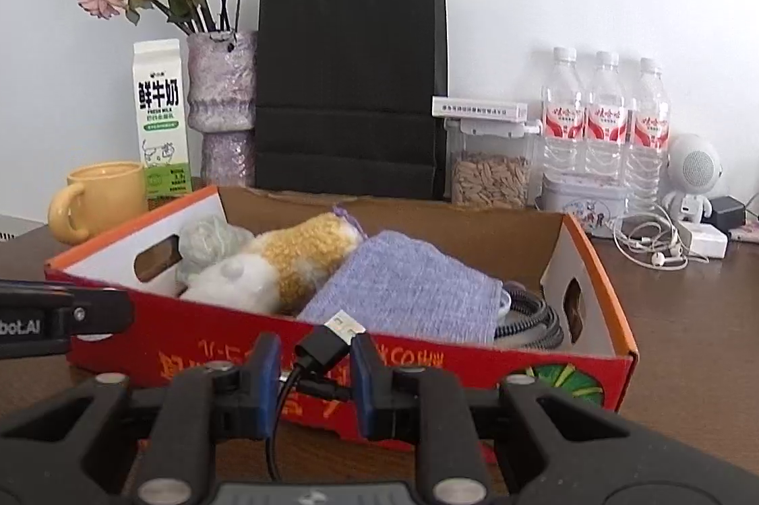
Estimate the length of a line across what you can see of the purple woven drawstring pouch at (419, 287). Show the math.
Physical span ≈ 9.7 cm
Edges: (334, 274), (503, 300)
Span in the image = sqrt((503 - 334)^2 + (300 - 274)^2) = 171 px
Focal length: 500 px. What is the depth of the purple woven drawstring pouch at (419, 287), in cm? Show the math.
Distance = focal length * physical span / span in the image = 500 * 9.7 / 171 = 28.4 cm
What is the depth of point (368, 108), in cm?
62.5
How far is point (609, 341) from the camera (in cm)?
20.8
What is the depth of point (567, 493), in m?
0.050
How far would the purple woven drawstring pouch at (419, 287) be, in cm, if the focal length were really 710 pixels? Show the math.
Distance = focal length * physical span / span in the image = 710 * 9.7 / 171 = 40.3 cm
